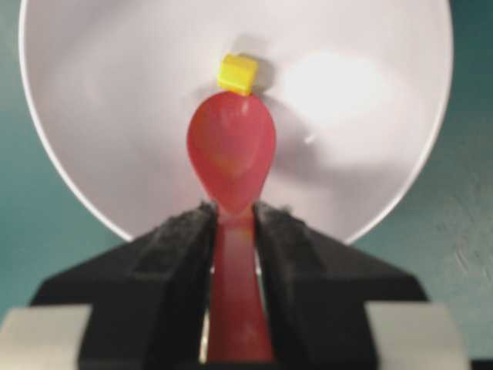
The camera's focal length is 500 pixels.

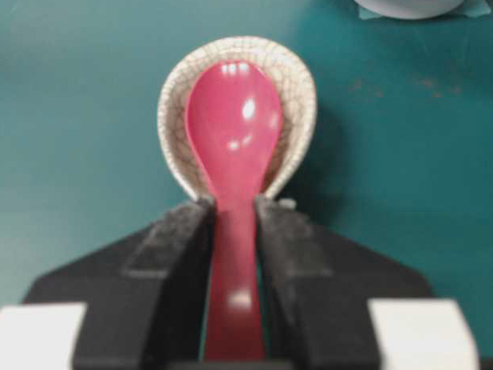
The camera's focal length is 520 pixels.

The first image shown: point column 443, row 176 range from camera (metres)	0.23
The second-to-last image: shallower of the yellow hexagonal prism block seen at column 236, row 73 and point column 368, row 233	yellow hexagonal prism block seen at column 236, row 73
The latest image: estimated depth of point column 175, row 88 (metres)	0.22
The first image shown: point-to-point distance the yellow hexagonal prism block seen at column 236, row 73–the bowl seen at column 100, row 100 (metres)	0.06
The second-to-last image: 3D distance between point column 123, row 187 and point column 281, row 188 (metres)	0.07
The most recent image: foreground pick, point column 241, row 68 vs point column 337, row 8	point column 241, row 68
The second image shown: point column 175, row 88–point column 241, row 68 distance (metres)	0.03
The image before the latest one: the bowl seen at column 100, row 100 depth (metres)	0.21
